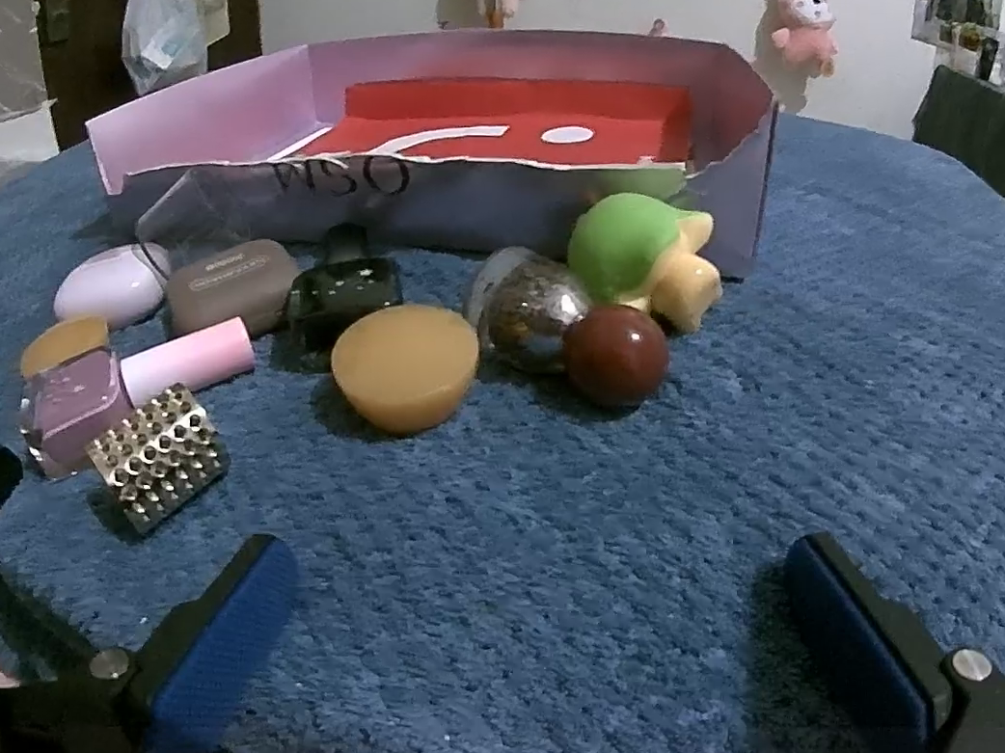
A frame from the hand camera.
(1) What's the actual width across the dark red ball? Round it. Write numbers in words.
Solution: three centimetres
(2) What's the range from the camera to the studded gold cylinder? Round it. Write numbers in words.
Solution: twelve centimetres
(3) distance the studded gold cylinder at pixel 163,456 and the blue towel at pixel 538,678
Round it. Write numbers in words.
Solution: nine centimetres
